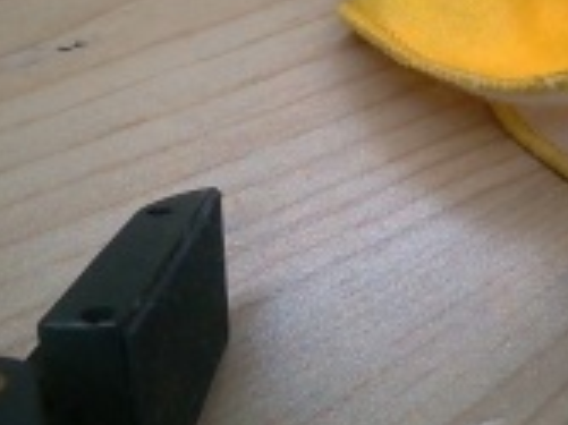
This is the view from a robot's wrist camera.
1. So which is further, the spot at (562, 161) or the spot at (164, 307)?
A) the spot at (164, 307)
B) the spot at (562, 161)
B)
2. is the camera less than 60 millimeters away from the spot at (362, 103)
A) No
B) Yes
A)
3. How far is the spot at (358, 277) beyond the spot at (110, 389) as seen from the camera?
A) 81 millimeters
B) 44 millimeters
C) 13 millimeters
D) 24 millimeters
B)
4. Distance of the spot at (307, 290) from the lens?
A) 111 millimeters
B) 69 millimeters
A)
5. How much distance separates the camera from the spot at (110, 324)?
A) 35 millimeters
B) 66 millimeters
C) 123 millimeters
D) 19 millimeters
B)
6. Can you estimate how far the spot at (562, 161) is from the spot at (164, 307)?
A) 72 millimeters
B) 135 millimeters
A)
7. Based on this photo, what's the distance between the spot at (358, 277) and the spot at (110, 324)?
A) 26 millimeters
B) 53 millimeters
B)
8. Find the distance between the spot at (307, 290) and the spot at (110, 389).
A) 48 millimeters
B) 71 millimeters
A)
